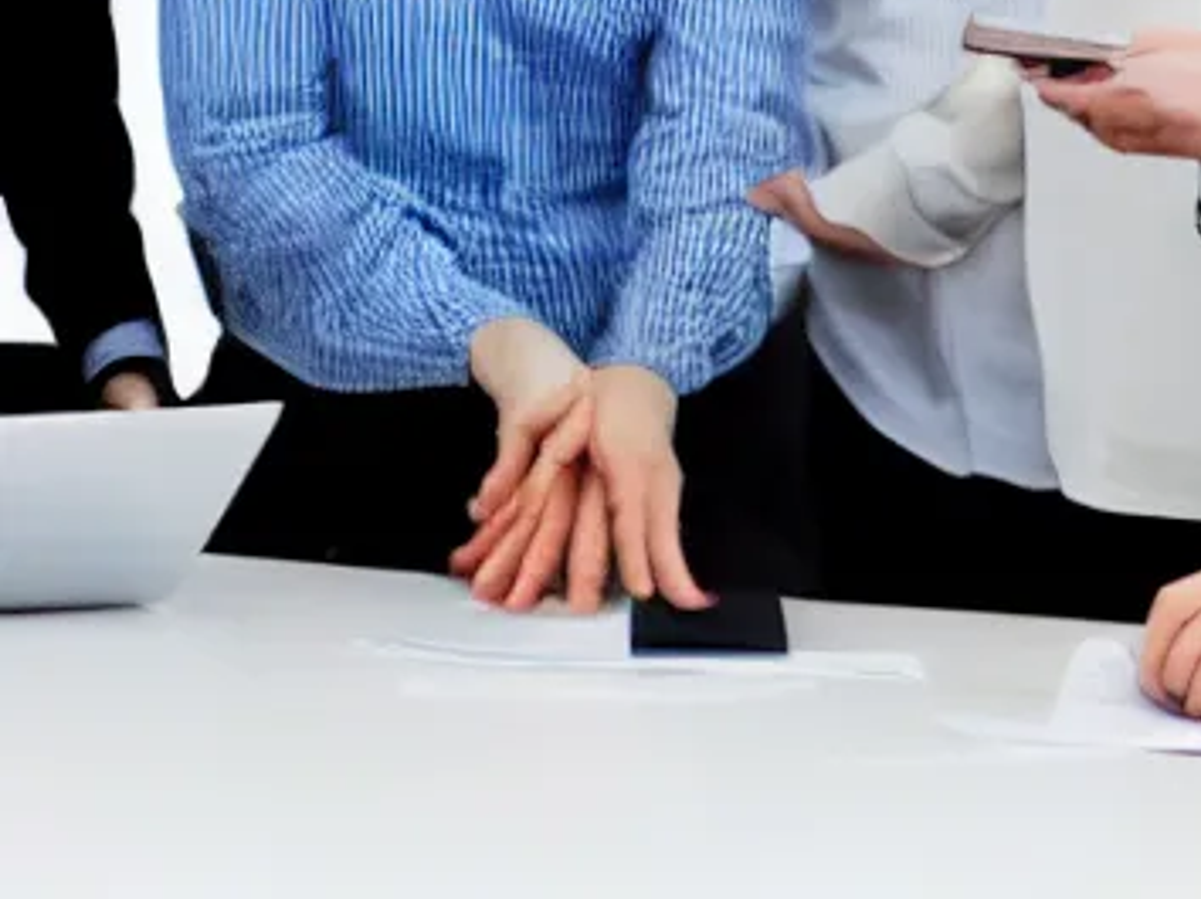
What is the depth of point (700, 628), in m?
2.191
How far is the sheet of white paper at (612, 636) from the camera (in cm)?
215.0
